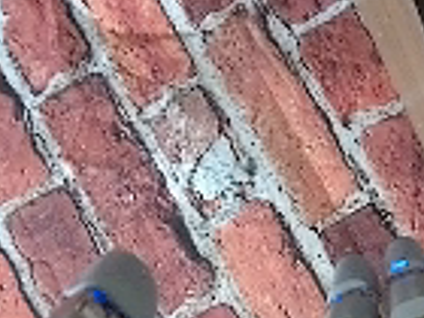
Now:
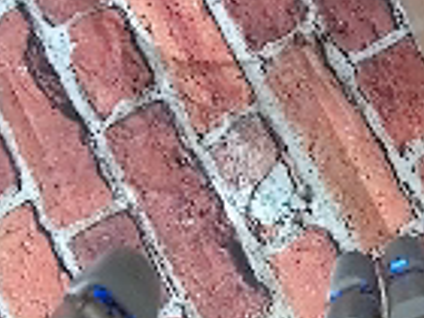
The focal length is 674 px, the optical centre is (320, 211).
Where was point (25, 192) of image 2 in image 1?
out of view
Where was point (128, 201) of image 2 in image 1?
[65, 177]
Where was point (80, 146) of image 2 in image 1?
[14, 122]
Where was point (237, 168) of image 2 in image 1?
[178, 141]
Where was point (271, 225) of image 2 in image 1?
[213, 199]
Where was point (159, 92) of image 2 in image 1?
[96, 65]
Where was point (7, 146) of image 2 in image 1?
out of view
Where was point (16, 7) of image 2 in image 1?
out of view
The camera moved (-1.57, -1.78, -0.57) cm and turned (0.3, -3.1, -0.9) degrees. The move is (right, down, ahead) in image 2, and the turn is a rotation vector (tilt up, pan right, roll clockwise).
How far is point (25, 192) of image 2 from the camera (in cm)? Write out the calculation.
In image 1: out of view, so can't triangulate
Depth ~ 57.7 cm
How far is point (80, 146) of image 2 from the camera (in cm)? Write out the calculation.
In image 1: (14, 122)
Lens distortion: small, but non-square pixels can throw off triangulation
Depth ~ 57.7 cm
